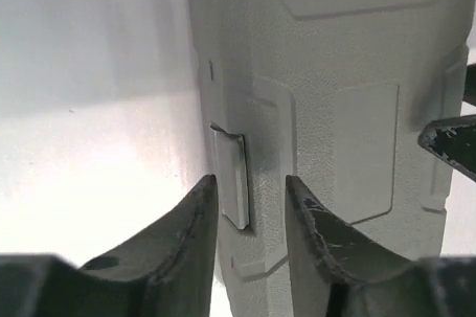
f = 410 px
Input: Which way is the grey tool case at pixel (333, 7) from the fingertips, left or right, and how far? Reply in plain English.
Output: The side offset from the fingertips to the grey tool case at pixel (333, 7) works out to 1.2 inches to the right.
Input: Give the along-axis distance from the fingertip plane to the grey tool case at pixel (333, 7). Reply in plain English.
Output: The along-axis distance from the fingertips to the grey tool case at pixel (333, 7) works out to 1.8 inches.
